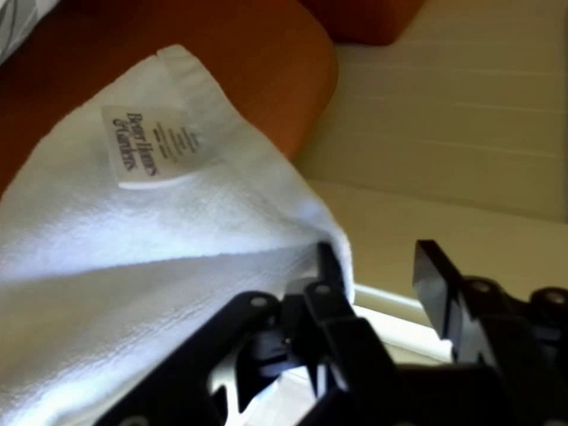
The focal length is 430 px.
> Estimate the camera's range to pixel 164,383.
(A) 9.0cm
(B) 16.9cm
A
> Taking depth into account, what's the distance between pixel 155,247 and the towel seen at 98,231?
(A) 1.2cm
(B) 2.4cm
B
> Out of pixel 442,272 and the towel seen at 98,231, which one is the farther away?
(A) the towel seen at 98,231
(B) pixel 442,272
A
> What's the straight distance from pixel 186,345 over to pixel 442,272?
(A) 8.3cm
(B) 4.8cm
A
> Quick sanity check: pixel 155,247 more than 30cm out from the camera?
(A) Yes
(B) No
B
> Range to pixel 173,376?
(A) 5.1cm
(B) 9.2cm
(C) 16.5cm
B
